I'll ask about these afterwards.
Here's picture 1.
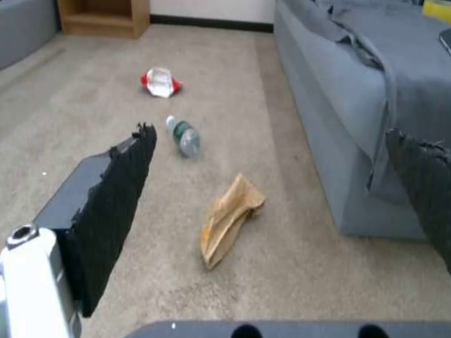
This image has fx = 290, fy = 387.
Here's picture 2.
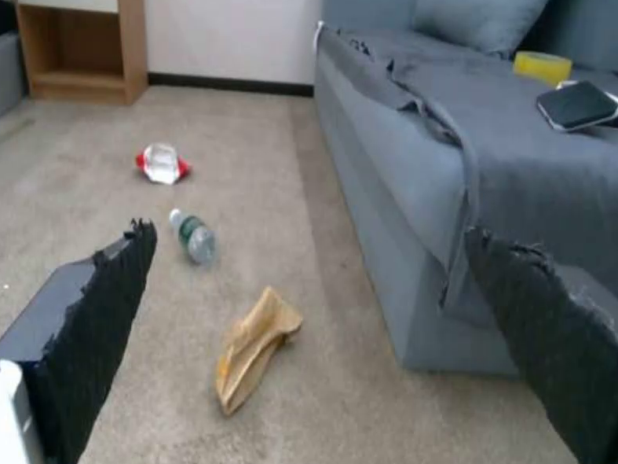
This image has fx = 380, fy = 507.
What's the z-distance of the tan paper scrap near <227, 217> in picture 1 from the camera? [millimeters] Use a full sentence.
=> The camera is separated from the tan paper scrap near <227, 217> in picture 1 by 609 mm.
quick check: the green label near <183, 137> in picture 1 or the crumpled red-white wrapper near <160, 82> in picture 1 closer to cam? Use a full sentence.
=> Of the green label near <183, 137> in picture 1 and the crumpled red-white wrapper near <160, 82> in picture 1, the one in front from the camera's view is the green label.
